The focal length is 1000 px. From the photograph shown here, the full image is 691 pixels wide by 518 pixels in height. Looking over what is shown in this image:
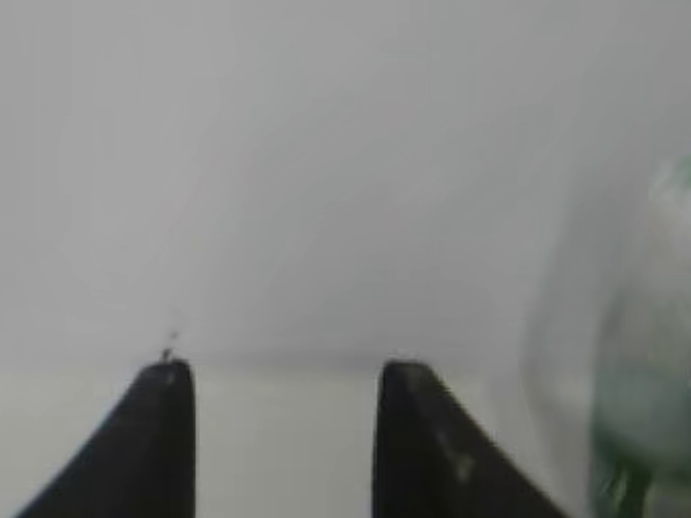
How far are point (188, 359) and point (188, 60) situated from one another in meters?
0.16

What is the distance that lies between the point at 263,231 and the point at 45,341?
133 millimetres

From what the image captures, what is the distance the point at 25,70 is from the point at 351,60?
5.61 inches

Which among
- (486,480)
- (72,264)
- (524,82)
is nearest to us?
(486,480)

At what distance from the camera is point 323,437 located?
466mm

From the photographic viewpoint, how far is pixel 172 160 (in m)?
0.44

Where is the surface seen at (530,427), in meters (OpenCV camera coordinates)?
(0.082, 0.074, 0.469)

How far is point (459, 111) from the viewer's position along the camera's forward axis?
42.8 cm

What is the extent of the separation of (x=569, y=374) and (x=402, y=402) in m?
0.41

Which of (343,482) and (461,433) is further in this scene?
(343,482)

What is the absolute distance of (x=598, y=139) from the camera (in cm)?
43.5

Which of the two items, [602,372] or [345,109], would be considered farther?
[345,109]

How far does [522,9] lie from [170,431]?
0.34 meters

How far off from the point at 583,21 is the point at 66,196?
240 millimetres

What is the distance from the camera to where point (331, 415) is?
0.48 meters

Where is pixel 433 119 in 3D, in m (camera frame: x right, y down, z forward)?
(0.037, -0.060, 0.430)

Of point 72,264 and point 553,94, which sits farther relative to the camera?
point 72,264

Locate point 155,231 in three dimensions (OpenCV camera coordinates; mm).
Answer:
(-89, -13, 465)

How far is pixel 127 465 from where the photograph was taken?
0.09 m

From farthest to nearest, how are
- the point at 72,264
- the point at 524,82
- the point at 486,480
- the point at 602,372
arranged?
the point at 72,264, the point at 524,82, the point at 602,372, the point at 486,480

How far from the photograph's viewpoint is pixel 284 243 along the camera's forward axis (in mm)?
466

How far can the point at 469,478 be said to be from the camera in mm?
93

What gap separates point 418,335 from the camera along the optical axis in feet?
1.62
